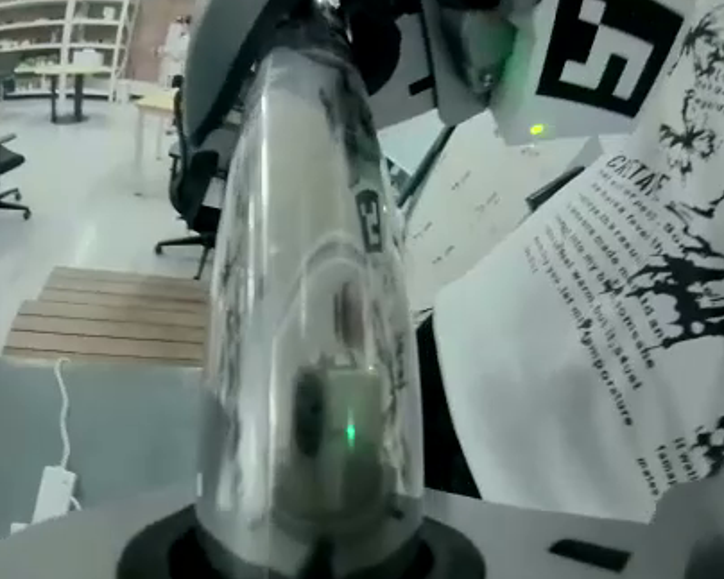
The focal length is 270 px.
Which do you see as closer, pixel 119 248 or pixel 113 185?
pixel 119 248

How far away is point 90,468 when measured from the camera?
40.4 cm

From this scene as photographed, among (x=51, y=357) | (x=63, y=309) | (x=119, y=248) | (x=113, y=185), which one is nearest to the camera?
(x=51, y=357)

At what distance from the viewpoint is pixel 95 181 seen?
1.67m

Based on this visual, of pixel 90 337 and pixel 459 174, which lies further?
pixel 459 174

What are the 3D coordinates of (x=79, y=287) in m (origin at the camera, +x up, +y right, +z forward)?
(0.070, -1.356, 0.890)

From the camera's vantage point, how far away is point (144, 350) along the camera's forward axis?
859 millimetres

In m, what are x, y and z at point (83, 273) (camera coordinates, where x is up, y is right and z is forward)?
(0.154, -1.449, 0.981)

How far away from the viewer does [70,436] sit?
0.42m

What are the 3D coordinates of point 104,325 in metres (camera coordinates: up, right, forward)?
(-0.115, -1.074, 0.817)

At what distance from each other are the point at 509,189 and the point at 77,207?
3075mm

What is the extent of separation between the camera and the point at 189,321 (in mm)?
1136

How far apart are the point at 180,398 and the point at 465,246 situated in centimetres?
188.3

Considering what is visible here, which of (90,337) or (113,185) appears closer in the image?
(90,337)

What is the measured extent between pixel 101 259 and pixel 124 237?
287 mm

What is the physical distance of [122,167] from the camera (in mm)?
2009

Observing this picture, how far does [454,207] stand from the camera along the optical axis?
2.01 meters

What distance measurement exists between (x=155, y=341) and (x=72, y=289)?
22.21 inches

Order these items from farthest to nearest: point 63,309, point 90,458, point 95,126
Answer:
point 95,126 > point 63,309 > point 90,458

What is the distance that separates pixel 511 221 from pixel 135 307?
215.2cm

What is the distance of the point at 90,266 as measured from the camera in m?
1.14

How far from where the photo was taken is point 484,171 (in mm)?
1841

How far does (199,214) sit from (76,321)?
85.0 centimetres
